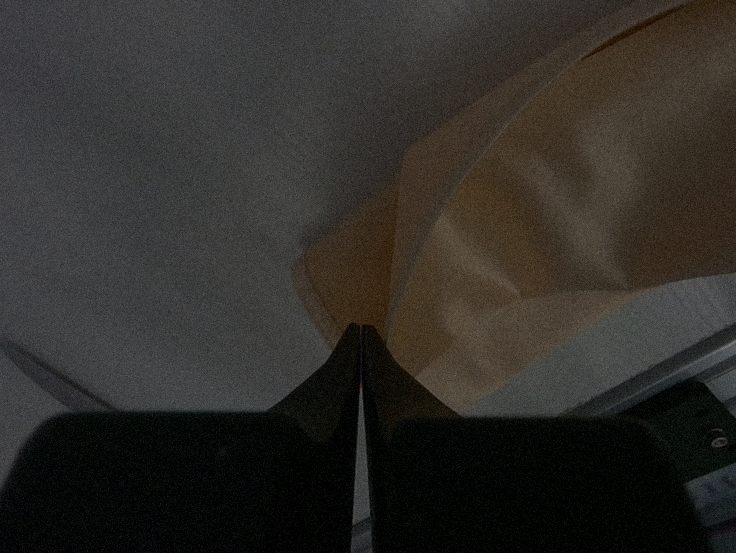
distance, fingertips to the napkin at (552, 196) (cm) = 8.3
